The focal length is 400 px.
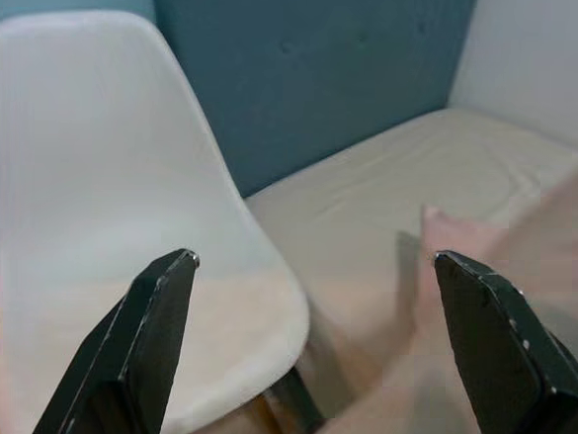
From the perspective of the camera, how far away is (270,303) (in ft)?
2.044

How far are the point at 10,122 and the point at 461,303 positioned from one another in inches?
24.96

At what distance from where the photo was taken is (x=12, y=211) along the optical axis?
1.929 ft

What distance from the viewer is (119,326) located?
2.99 inches

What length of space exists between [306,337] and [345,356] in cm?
6.4

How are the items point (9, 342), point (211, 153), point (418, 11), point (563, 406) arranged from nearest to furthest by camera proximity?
point (563, 406)
point (9, 342)
point (211, 153)
point (418, 11)

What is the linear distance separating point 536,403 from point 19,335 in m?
0.641

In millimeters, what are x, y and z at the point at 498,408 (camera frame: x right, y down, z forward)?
(41, 37, 78)

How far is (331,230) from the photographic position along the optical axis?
767mm

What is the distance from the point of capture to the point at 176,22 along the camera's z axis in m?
0.613

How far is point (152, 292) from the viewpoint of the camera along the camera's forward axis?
83 millimetres

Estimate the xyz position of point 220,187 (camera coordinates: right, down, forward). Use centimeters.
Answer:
(-12.1, -5.2, 71.4)

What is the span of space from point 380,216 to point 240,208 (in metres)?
0.280

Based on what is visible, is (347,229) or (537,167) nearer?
(347,229)

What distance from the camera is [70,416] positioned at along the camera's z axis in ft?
0.202

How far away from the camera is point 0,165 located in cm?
55.8

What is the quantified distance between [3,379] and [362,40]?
0.839 m

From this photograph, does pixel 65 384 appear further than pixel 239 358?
No

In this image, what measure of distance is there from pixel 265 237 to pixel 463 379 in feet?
2.065

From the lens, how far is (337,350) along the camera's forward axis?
0.599m

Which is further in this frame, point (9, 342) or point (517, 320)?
point (9, 342)

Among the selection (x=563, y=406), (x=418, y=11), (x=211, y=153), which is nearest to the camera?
(x=563, y=406)

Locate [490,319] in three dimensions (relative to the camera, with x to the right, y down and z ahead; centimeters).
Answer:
(4.1, 2.1, 8.2)
